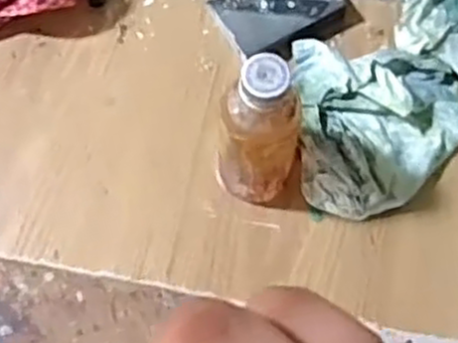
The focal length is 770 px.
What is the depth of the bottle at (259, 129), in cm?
52.6
